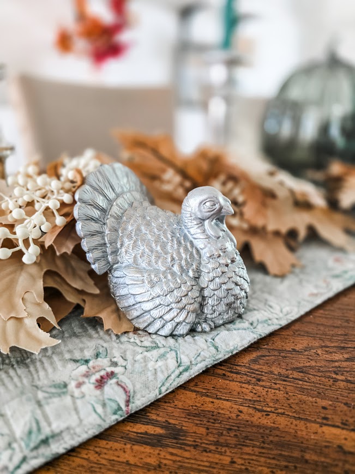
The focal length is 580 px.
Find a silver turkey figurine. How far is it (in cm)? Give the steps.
Location: (162, 253)
Opposite edges: (82, 186), (236, 317)
Size in pixels = sqrt((236 - 82)^2 + (317 - 186)^2) = 202 px
Real size ≈ 12.0 cm
Distance from the camera = focal length * real size / size in pixels = 580 * 12.0 / 202 = 34.5 cm
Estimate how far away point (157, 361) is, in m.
0.327
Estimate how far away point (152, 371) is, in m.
0.322
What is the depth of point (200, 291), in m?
0.343
